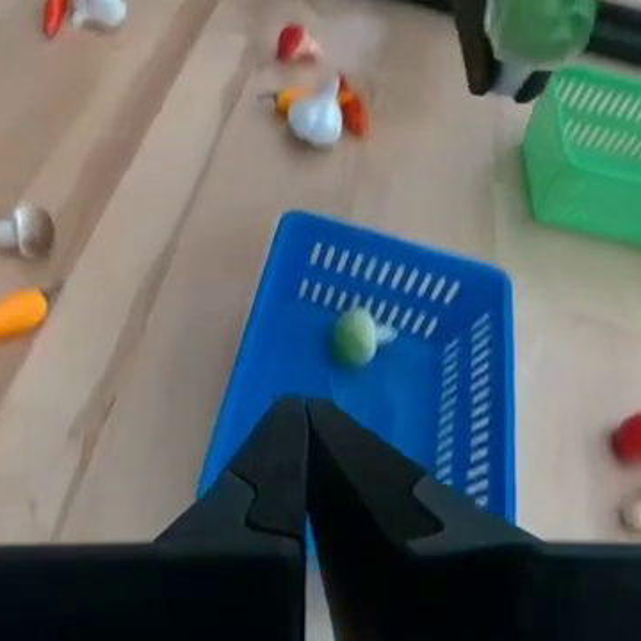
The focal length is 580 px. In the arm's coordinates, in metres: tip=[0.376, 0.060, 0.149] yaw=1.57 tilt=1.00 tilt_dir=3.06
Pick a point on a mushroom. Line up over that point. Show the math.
Mushroom: at (20, 232)
Going straight down, the gripper lands at: (228, 596)
Gap right in the image ≈ -0.111 m
Gap up in the image ≈ 0.160 m
Image right, in the arm's axes = (cos(yaw), sin(yaw)) = (cos(1.57), sin(1.57)) = (0.001, 1.000)
Image up, in the arm's axes = (-sin(yaw), cos(yaw)) = (-1.000, 0.001)
Move = gap right × image right + gap up × image up = -0.111 × (0.001, 1.000) + 0.160 × (-1.000, 0.001) = (-0.160, -0.111) m
Goal = tip + move = (0.376, 0.060) + (-0.160, -0.111) = (0.216, -0.051) m
Distance to move = √((-0.160)² + (-0.111)²) = 0.195 m
Lined up before moving (within 0.02 m)? 0.195 ≥ 0.02, so no
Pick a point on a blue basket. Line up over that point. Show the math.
Blue basket: at (428, 394)
Going straight down, the gripper lands at: (228, 596)
Gap right in the image ≈ 0.099 m
Gap up in the image ≈ 0.096 m
Image right, in the arm's axes = (cos(yaw), sin(yaw)) = (cos(1.57), sin(1.57)) = (0.001, 1.000)
Image up, in the arm's axes = (-sin(yaw), cos(yaw)) = (-1.000, 0.001)
Move = gap right × image right + gap up × image up = 0.099 × (0.001, 1.000) + 0.096 × (-1.000, 0.001) = (-0.096, 0.099) m
Goal = tip + move = (0.376, 0.060) + (-0.096, 0.099) = (0.280, 0.159) m
Distance to move = √((-0.096)² + 0.099²) = 0.138 m
Lined up before moving (within 0.02 m)? 0.138 ≥ 0.02, so no
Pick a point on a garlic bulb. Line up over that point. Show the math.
Garlic bulb: at (312, 114)
Going straight down, the gripper lands at: (228, 596)
Gap right in the image ≈ 0.045 m
Gap up in the image ≈ 0.281 m
Image right, in the arm's axes = (cos(yaw), sin(yaw)) = (cos(1.57), sin(1.57)) = (0.001, 1.000)
Image up, in the arm's axes = (-sin(yaw), cos(yaw)) = (-1.000, 0.001)
Move = gap right × image right + gap up × image up = 0.045 × (0.001, 1.000) + 0.281 × (-1.000, 0.001) = (-0.281, 0.045) m
Goal = tip + move = (0.376, 0.060) + (-0.281, 0.045) = (0.095, 0.105) m
Distance to move = √((-0.281)² + 0.045²) = 0.285 m
Lined up before moving (within 0.02 m)? 0.285 ≥ 0.02, so no
